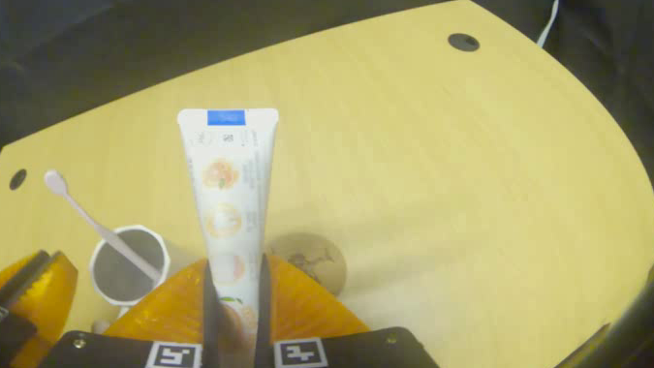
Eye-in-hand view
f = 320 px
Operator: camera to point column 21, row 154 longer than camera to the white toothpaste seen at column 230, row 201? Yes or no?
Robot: yes
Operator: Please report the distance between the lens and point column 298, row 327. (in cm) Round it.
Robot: 10cm
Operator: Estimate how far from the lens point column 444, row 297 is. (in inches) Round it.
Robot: 10in
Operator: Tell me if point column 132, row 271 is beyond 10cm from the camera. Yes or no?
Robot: yes
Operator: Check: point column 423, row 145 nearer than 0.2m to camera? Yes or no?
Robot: no
